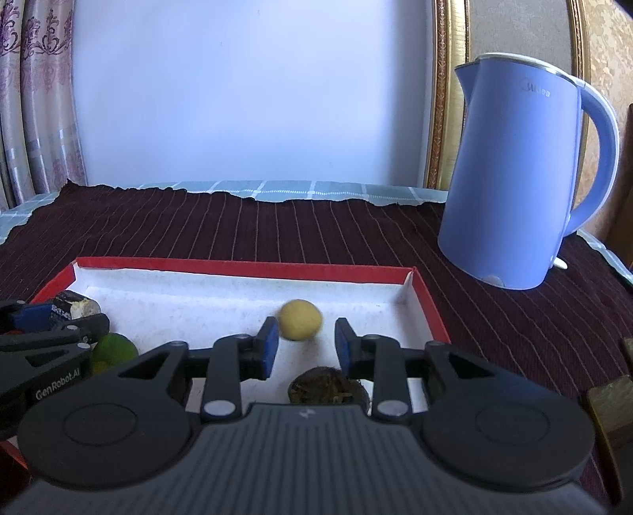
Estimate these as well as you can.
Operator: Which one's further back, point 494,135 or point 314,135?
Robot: point 314,135
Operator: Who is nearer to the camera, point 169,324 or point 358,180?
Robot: point 169,324
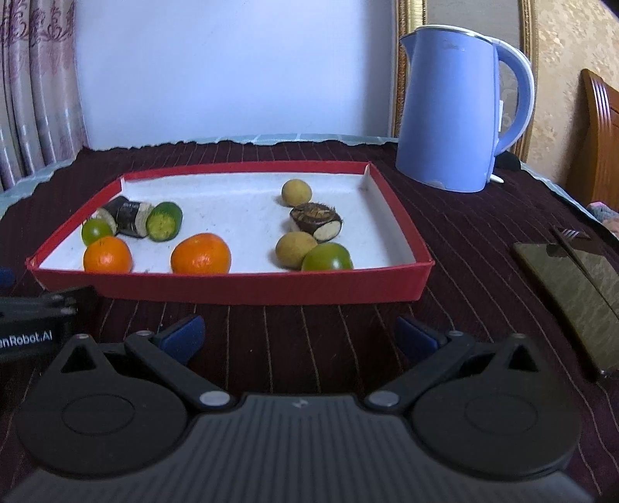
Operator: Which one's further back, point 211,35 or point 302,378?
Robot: point 211,35
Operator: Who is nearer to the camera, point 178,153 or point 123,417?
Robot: point 123,417
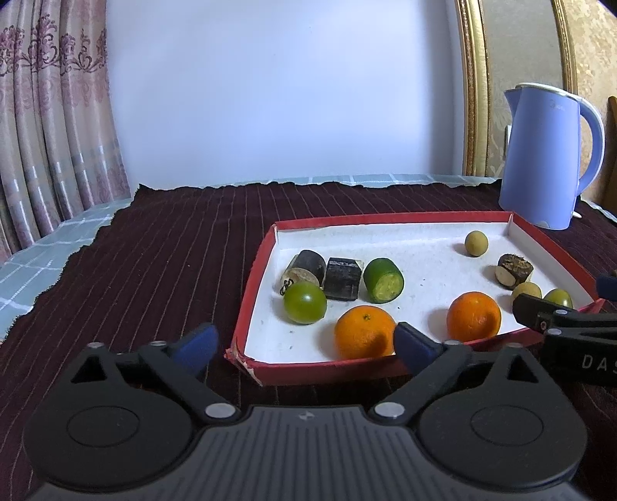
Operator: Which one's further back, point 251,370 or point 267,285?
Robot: point 267,285
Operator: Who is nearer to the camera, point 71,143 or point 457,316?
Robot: point 457,316
